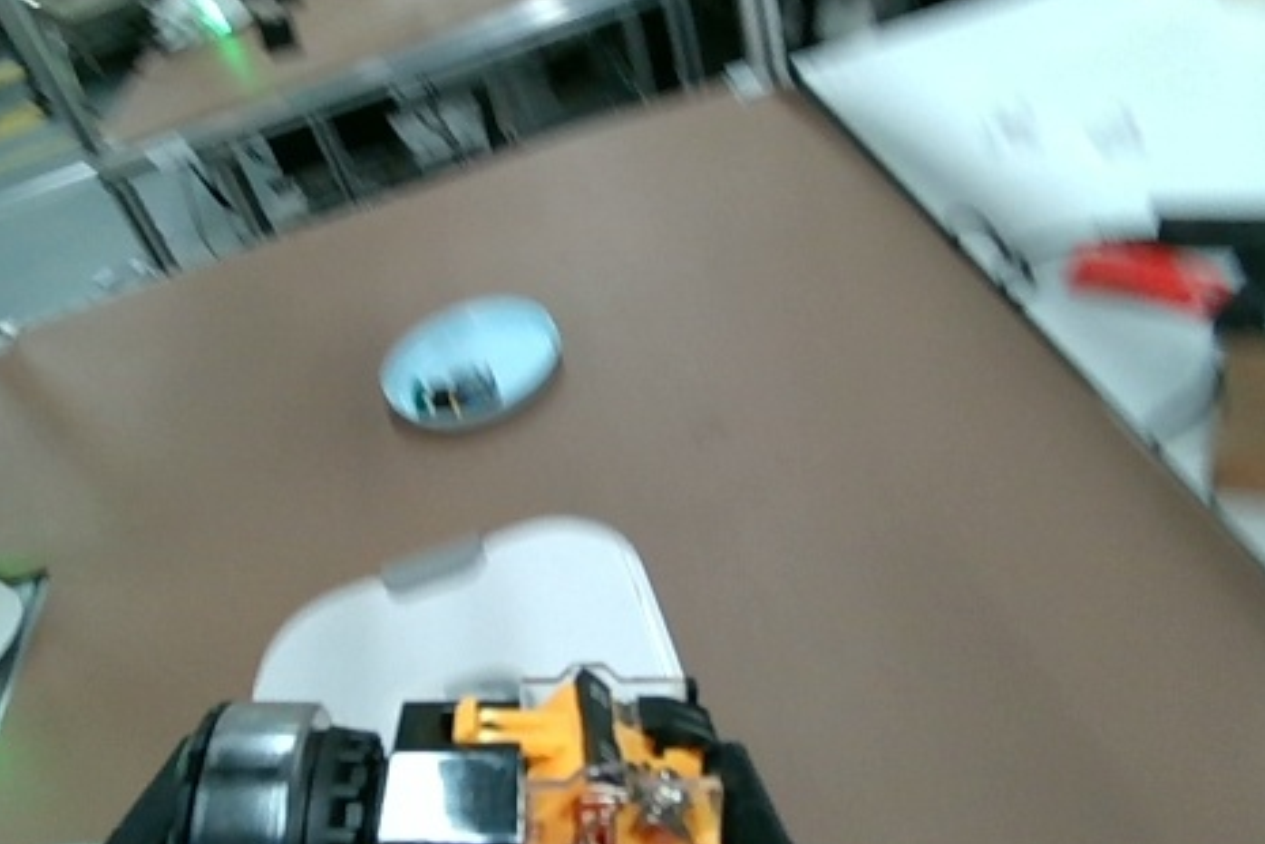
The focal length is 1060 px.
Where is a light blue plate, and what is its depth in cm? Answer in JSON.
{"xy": [471, 360], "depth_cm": 106.1}
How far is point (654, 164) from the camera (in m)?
1.308
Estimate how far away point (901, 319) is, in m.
0.939
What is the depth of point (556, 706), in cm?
13.7
